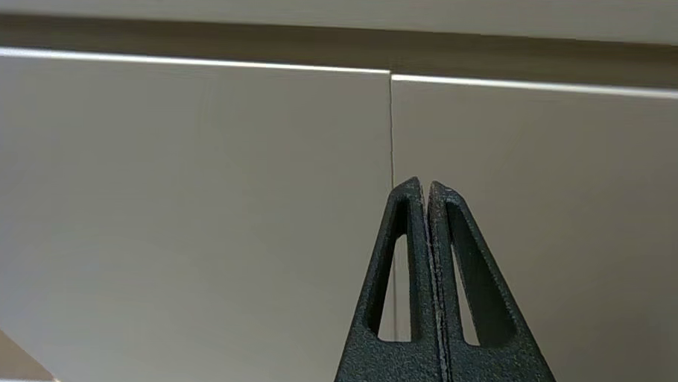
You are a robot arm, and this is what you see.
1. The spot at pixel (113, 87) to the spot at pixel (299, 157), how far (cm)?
12 centimeters or so.
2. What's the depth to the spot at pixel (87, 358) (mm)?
Roughly 647 millimeters.
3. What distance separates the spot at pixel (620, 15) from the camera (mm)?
That's 229 millimeters.
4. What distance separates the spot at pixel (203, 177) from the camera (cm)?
That's 36 centimeters.
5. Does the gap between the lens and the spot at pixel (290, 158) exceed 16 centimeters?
Yes
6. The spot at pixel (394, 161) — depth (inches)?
Close to 12 inches.
